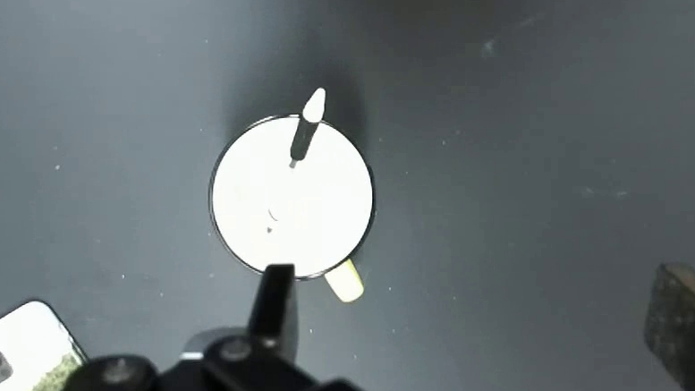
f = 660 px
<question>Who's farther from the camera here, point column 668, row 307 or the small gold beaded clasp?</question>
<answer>I don't see the small gold beaded clasp anywhere in the frame.</answer>
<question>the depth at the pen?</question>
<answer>37 cm.</answer>
